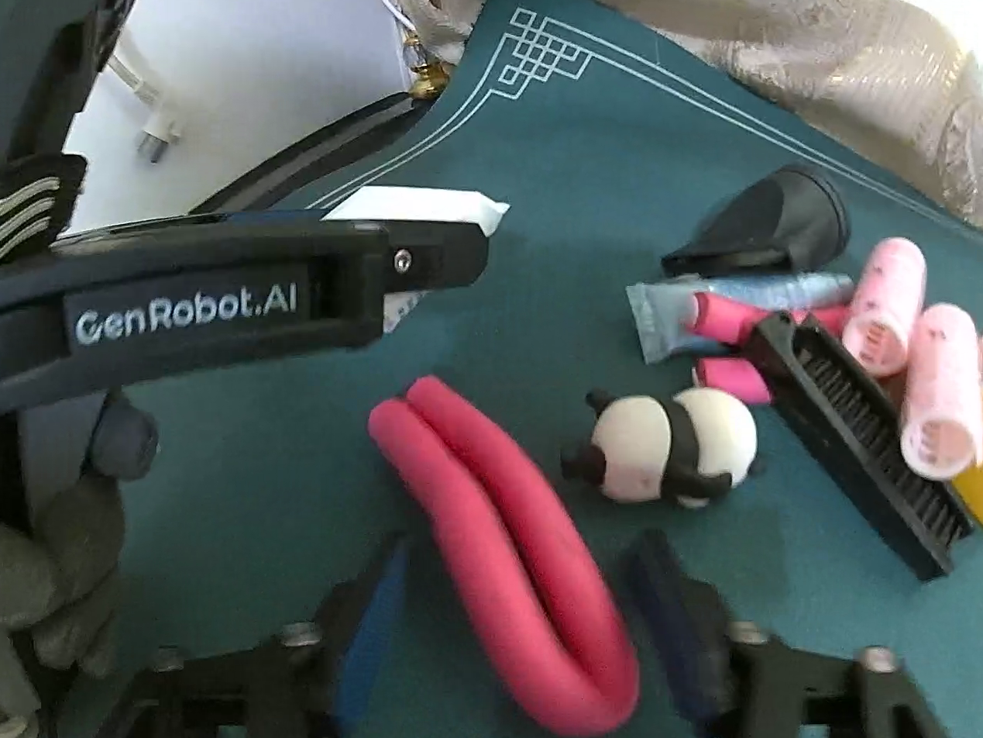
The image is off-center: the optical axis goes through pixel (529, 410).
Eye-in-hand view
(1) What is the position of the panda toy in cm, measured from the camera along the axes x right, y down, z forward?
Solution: (4.0, 0.7, 10.9)
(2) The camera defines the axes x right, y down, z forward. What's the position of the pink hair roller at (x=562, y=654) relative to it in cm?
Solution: (0.8, 4.8, 8.8)
